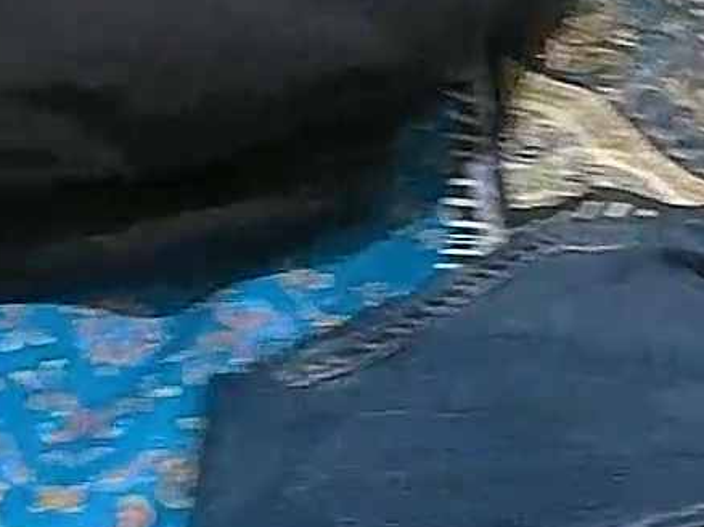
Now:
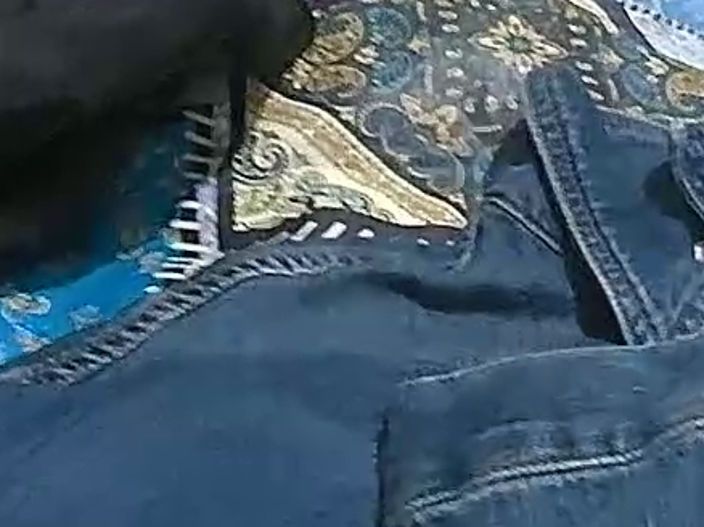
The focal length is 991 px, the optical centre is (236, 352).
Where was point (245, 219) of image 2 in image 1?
[522, 197]
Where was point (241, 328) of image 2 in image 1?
[549, 303]
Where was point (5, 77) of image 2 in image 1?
[307, 48]
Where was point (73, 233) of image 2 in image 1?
[347, 209]
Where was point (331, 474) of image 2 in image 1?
[656, 445]
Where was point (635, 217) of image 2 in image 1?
out of view
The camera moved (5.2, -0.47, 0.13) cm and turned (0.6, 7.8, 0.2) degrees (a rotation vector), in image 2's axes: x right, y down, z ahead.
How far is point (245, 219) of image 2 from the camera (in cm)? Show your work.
Same point in image 1: (522, 197)
Lens distortion: too large to triangulate
Depth ≈ 35.1 cm
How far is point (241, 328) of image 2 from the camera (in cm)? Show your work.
Same point in image 1: (549, 303)
Lens distortion: too large to triangulate
Depth ≈ 29.2 cm
